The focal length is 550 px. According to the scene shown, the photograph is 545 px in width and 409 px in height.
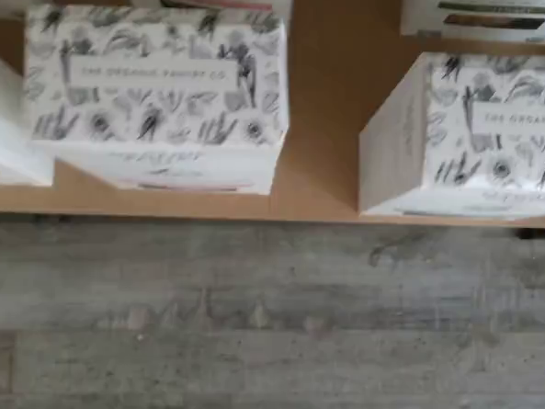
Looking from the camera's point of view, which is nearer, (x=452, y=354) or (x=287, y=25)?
(x=287, y=25)

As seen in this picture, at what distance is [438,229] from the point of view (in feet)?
1.688

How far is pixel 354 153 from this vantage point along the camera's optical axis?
0.445 metres

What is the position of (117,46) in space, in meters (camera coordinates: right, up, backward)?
(-0.072, 0.073, -0.259)

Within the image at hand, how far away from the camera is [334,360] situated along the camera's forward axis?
1.622 ft

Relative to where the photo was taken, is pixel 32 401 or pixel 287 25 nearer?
pixel 287 25

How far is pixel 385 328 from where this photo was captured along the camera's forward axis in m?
0.500

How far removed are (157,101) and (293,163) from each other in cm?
19.9

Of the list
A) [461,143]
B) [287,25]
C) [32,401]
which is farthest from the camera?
[32,401]

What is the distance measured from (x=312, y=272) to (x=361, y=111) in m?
0.153

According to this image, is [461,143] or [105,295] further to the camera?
[105,295]

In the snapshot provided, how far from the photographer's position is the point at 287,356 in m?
0.494

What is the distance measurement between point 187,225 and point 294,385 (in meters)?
0.173

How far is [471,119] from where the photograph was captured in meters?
0.258

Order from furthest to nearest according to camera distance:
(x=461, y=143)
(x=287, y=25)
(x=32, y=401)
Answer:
(x=32, y=401)
(x=287, y=25)
(x=461, y=143)

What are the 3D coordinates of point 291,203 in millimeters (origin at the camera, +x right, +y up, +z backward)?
(15, 1, -442)

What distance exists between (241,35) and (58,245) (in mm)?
322

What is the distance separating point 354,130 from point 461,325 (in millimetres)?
208

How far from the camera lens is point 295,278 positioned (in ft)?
1.653

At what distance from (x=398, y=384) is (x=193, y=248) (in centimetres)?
22.1

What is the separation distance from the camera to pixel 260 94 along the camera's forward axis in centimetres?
25.7

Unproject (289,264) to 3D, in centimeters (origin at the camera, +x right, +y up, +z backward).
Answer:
(1.6, -5.5, -50.6)

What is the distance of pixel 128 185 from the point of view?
0.404m
